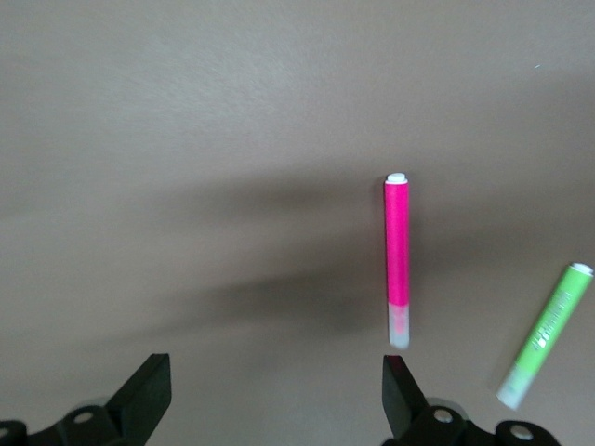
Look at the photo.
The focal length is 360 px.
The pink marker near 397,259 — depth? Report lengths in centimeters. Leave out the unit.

25.9

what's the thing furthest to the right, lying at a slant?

a green marker

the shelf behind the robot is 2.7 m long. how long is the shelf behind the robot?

the shelf behind the robot is 2.7 m long.

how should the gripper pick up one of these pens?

pinch it gently across the barrel

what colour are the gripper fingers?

black

